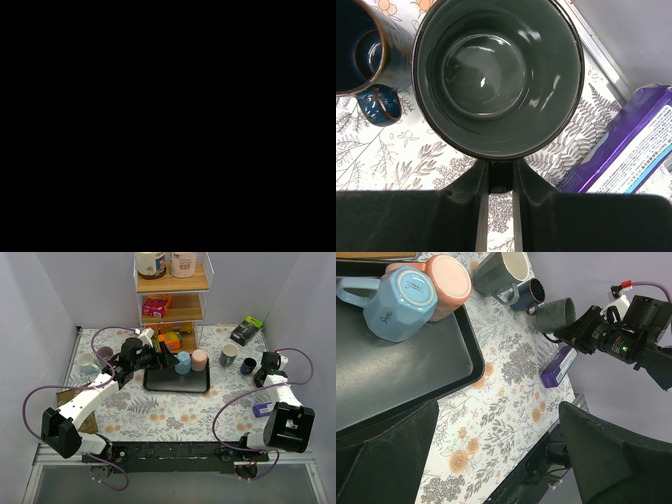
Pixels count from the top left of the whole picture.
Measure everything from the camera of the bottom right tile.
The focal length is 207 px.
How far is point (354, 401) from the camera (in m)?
0.294
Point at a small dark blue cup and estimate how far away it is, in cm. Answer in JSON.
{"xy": [529, 293], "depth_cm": 49.6}
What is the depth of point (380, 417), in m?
0.308
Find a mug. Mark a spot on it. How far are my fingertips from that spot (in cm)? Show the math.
Where the fingertips would meet: at (498, 404), depth ≈ 14.9 cm
Mug: at (556, 314), depth ≈ 52.4 cm
Forward = object depth - fingertip depth = 52.4 - 14.9 = 37.5 cm
Right of the fingertips ≈ 14.6 cm
Down from the fingertips ≈ -18.4 cm
Distance = √(forward² + right² + down²) = √(37.5² + 14.6² + (-18.4)²) = 44.2 cm
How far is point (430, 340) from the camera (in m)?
0.387
